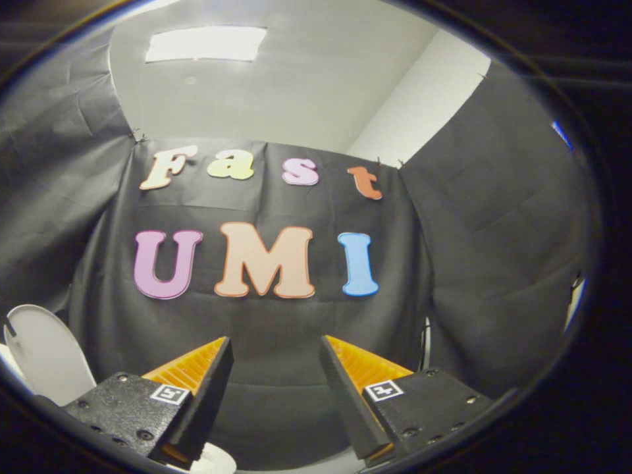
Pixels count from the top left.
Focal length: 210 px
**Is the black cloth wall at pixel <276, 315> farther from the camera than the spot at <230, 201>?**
No

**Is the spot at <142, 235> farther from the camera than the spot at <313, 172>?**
No

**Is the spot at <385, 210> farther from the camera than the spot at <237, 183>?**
Yes

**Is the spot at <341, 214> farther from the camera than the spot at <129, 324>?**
Yes

